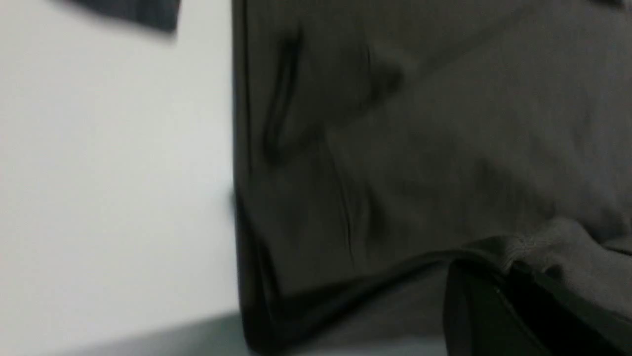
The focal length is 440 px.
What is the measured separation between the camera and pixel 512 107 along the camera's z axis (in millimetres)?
379

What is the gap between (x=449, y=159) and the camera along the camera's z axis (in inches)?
13.20

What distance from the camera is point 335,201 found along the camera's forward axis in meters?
0.285

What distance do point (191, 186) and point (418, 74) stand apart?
187 millimetres

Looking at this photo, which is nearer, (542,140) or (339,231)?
(339,231)

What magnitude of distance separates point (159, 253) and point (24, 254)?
60 millimetres

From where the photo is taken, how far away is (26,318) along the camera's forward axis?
0.205 m

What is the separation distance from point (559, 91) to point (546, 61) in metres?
0.031

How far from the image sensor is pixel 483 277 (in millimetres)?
104

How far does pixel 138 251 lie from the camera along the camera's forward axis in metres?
0.230

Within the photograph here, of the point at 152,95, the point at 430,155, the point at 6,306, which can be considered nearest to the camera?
the point at 6,306

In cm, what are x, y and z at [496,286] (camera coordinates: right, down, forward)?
(4.0, 2.3, 10.1)

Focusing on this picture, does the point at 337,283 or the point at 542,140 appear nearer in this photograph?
the point at 337,283

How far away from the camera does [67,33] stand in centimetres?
23.0

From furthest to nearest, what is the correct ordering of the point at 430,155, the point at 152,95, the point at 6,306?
1. the point at 430,155
2. the point at 152,95
3. the point at 6,306

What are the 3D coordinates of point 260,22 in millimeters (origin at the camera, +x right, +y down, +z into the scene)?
(-36, -100, 278)

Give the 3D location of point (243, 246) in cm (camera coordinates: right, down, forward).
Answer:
(-4.3, 3.6, 25.5)

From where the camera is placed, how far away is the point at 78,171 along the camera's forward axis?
8.79 inches

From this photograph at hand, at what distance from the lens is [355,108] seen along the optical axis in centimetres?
30.2

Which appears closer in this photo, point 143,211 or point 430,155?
point 143,211

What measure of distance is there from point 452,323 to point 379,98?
0.223m

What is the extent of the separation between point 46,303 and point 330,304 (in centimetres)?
15.0

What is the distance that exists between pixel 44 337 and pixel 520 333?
208 millimetres
